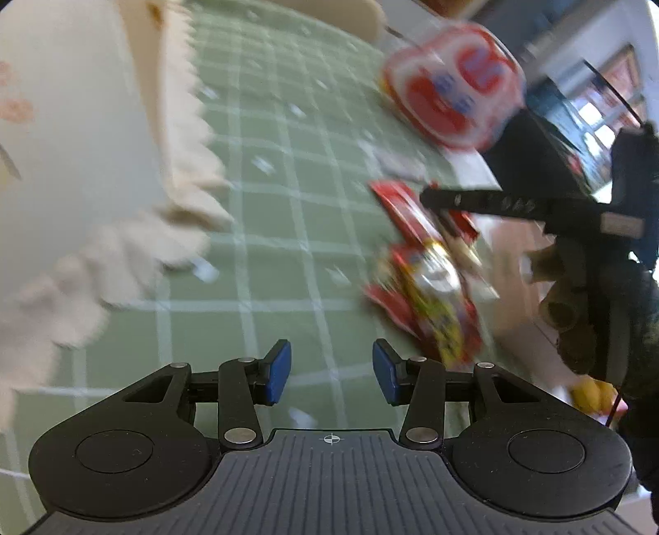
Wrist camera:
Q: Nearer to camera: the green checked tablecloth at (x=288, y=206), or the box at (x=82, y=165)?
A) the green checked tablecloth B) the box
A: B)
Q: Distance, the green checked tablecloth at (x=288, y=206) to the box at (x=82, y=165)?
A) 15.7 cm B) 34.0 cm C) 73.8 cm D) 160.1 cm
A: A)
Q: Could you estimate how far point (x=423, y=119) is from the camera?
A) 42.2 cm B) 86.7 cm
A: A)
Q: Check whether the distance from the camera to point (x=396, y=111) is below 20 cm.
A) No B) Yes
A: A)
